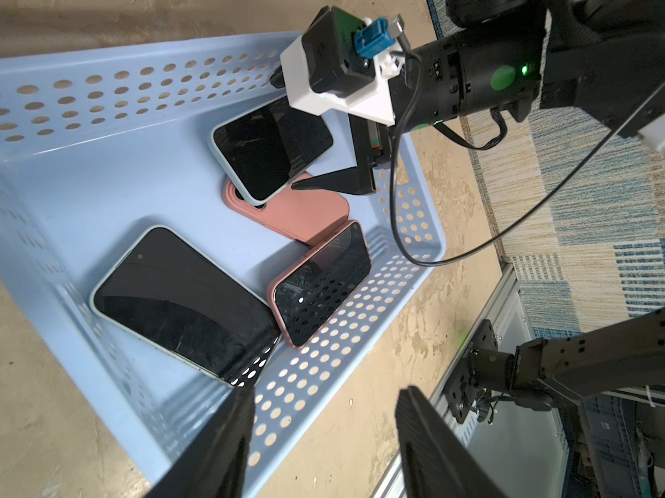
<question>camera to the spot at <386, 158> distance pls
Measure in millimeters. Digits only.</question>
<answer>223</answer>
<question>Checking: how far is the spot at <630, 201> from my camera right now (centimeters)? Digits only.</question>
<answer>50.3</answer>
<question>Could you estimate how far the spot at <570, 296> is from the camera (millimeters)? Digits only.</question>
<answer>625</answer>
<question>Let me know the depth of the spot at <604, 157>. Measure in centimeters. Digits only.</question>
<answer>50.2</answer>
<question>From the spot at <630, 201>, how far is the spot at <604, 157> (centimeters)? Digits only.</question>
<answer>8.6</answer>
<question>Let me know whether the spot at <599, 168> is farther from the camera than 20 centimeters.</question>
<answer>Yes.</answer>
